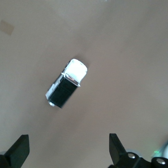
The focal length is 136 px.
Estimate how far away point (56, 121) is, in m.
0.406
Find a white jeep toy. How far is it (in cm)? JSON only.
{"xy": [67, 83], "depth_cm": 33.7}
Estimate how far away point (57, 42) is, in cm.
33.9
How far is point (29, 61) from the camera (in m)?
0.342
